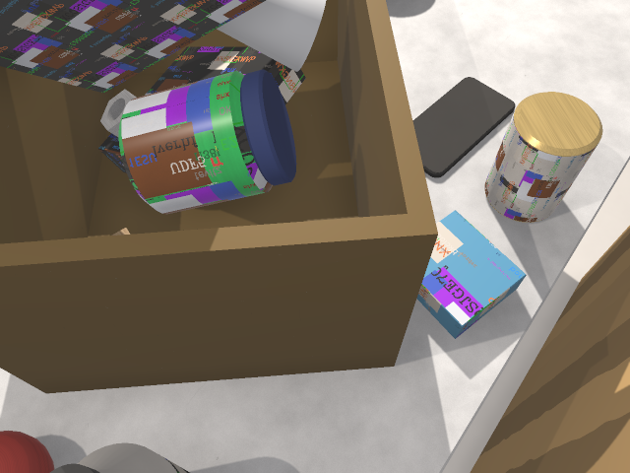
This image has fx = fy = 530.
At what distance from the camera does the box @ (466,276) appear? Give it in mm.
464
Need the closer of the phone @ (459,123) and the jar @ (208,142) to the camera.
jar
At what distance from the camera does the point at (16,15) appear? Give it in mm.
326
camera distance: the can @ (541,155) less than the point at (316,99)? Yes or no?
Yes
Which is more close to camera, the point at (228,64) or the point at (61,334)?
point at (61,334)
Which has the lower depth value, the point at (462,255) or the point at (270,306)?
point at (270,306)
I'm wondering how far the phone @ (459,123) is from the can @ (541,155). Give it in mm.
158
